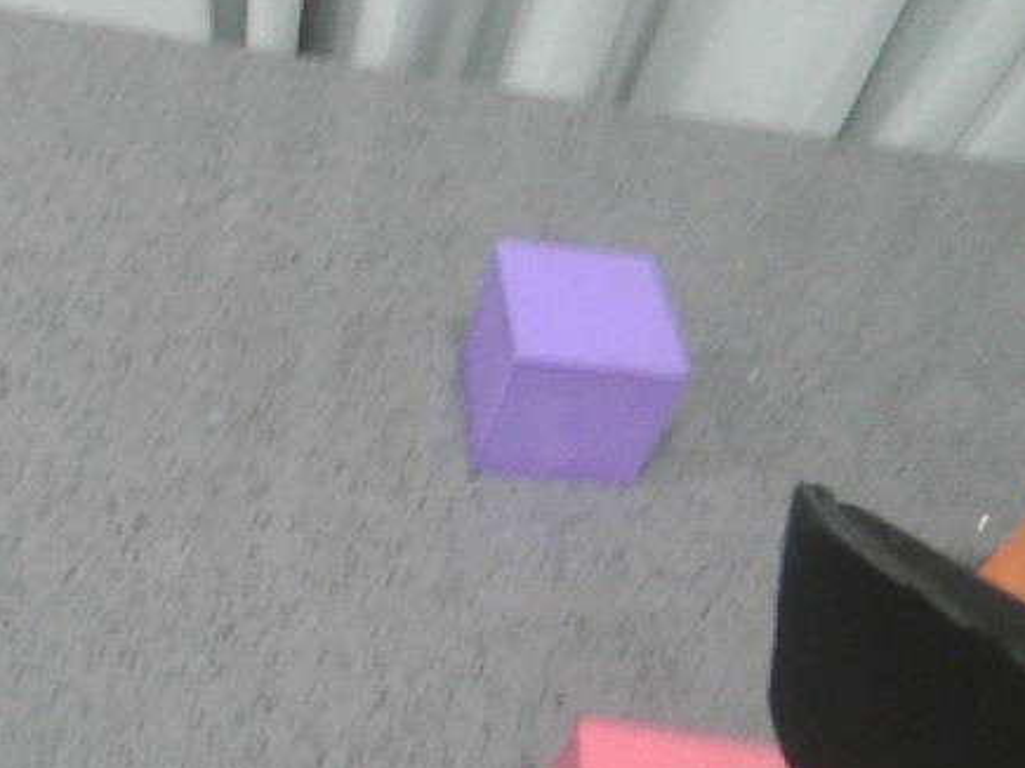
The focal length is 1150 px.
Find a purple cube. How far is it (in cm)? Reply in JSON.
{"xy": [576, 366], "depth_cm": 38.2}
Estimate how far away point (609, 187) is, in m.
0.566
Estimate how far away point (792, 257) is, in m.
0.551
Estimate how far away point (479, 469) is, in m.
0.418
